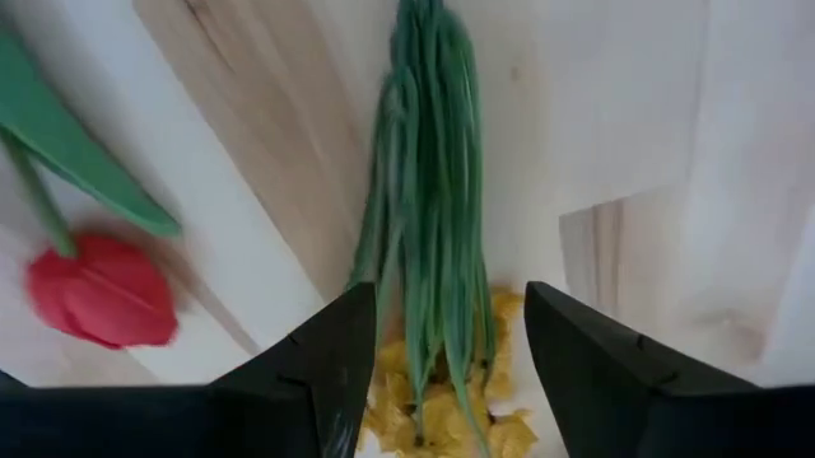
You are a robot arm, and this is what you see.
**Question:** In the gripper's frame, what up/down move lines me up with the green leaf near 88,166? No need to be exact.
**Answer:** 33mm up

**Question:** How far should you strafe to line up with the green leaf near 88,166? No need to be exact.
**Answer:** 102mm left

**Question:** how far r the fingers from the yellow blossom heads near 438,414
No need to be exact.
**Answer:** about 72mm

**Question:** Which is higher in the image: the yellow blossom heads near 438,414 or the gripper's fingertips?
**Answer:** the gripper's fingertips

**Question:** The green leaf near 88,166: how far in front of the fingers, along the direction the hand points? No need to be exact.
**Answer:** about 18mm

